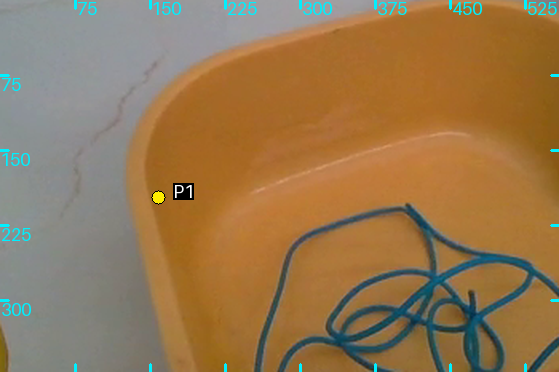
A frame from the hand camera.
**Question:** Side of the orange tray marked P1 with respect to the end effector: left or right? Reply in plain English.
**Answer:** To grasp the orange tray marked P1, the jaws have to slide left.

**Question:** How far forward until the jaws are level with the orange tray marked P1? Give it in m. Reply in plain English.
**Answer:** To be level with the orange tray marked P1, the gripper must still advance 0.078 metres.

